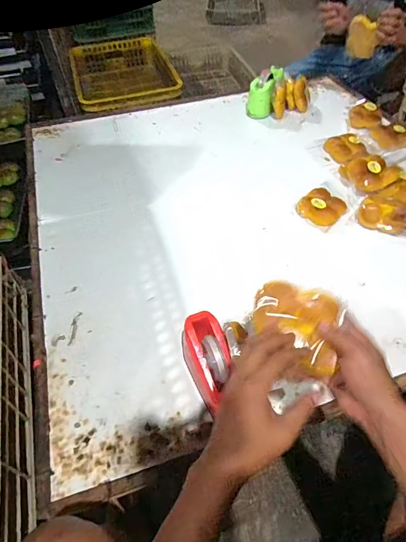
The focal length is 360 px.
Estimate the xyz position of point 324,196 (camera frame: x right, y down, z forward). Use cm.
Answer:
(32.6, -20.0, 96.4)

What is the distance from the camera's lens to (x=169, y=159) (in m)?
1.188

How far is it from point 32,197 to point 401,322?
103.8 centimetres

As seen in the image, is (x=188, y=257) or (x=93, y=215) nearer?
(x=188, y=257)

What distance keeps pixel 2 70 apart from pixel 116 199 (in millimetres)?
978

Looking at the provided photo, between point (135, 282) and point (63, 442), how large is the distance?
1.196 feet

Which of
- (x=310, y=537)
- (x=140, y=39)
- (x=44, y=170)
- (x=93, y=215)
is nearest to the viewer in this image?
(x=310, y=537)

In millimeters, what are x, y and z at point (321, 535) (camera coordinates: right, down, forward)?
(257, 575, 780)

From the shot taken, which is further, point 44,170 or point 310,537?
point 44,170

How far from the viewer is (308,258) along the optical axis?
34.30 inches

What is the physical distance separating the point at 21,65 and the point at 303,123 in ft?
3.945

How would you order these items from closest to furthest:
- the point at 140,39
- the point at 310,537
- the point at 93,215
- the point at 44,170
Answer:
the point at 310,537 → the point at 93,215 → the point at 44,170 → the point at 140,39

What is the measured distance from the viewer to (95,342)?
0.757 m

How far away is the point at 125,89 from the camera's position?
197.9 centimetres

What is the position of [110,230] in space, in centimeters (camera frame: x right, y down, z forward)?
(-25.0, -11.0, 97.0)

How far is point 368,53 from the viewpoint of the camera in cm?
119.1

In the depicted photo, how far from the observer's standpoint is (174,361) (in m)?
0.724

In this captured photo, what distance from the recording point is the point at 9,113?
5.010 feet

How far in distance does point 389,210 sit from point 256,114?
65.7cm

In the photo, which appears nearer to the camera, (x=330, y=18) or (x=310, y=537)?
(x=310, y=537)

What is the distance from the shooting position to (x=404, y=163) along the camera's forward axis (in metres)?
1.111

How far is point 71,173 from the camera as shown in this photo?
113.7 cm

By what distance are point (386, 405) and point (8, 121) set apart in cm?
170.2
